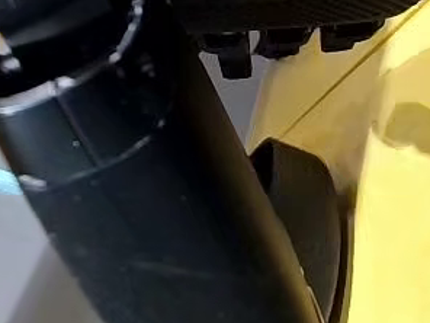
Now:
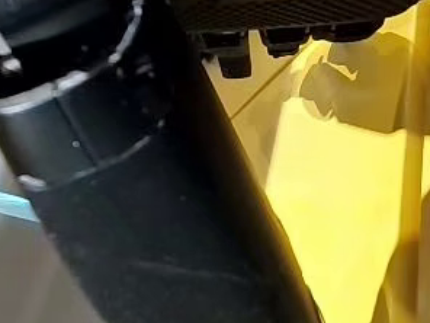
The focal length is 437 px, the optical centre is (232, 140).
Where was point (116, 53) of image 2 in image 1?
on the gripper
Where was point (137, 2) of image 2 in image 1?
on the gripper
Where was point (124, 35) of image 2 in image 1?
on the gripper
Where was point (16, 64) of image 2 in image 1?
on the gripper
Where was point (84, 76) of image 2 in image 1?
on the gripper
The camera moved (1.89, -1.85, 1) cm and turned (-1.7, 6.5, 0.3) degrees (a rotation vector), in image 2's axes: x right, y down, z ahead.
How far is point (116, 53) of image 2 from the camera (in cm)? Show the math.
In image 1: it moves with the camera, so can't triangulate
Estimated depth ≈ 5.5 cm
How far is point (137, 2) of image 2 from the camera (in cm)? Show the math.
In image 1: it moves with the camera, so can't triangulate
Estimated depth ≈ 5.6 cm
